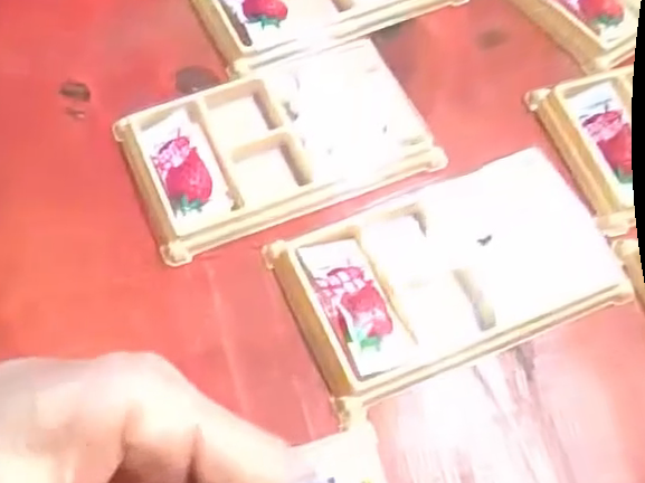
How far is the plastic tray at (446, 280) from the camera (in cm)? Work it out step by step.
Edges: (299, 332), (591, 216)
Physical span ≈ 13.4 cm
Span in the image = √((591 − 299)² + (332 − 216)²) = 314 px
Focal length ≈ 700 px
Depth = focal length × physical span ÷ span in the image = 700 × 13.4 ÷ 314 = 29.9 cm
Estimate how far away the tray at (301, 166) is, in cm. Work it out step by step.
Edges: (139, 195), (408, 97)
Physical span ≈ 13.4 cm
Span in the image = √((408 − 139)² + (195 − 97)²) = 286 px
Depth = focal length × physical span ÷ span in the image = 700 × 13.4 ÷ 286 = 32.8 cm
